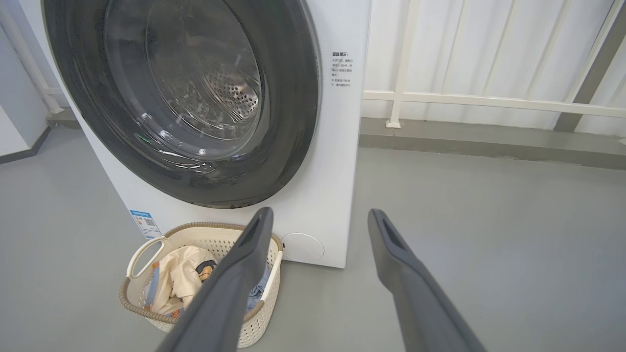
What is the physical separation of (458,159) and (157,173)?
111.3 centimetres

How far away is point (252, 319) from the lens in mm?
387

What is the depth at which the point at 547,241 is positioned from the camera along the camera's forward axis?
0.652 meters

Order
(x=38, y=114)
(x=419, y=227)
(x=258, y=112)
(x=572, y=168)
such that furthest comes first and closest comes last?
(x=38, y=114), (x=572, y=168), (x=419, y=227), (x=258, y=112)

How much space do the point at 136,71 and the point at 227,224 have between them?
0.355 metres

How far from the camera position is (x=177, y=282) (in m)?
0.464

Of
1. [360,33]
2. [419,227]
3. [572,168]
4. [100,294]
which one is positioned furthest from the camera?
[572,168]

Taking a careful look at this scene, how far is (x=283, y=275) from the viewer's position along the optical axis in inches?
23.17

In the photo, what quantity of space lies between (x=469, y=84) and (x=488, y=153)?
0.316 metres

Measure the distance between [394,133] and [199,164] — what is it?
36.49 inches

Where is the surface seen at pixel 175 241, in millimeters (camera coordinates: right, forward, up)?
(-305, 548, -151)

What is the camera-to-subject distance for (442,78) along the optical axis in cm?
107.8

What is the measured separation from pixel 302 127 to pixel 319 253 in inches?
13.01

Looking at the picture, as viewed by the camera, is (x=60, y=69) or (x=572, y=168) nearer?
(x=60, y=69)

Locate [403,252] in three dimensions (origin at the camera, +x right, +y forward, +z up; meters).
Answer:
(0.031, 0.082, -0.026)

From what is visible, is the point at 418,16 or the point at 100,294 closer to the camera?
the point at 100,294

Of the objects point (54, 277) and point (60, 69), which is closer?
point (60, 69)

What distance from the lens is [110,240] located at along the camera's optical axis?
2.289ft

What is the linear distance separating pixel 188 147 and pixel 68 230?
2.009 feet

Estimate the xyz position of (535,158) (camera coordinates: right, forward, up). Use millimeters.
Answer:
(977, 1029, 69)

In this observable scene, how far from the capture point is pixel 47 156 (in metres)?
1.179

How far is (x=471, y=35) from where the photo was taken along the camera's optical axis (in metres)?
0.970

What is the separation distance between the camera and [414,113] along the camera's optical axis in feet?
4.162
